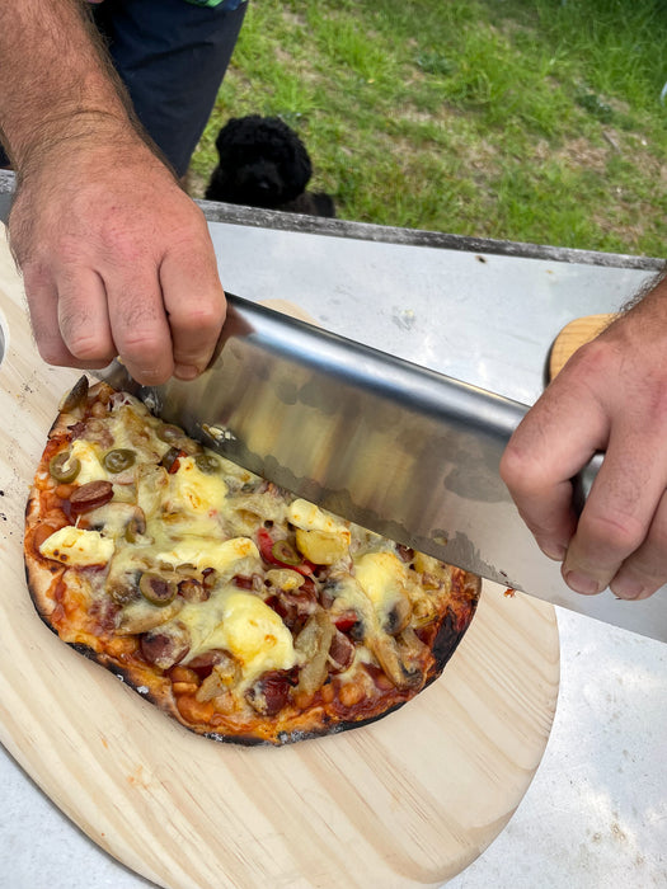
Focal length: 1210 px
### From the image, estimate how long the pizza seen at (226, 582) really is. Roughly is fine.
0.24 m

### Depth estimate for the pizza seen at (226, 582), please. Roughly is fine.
0.65 m

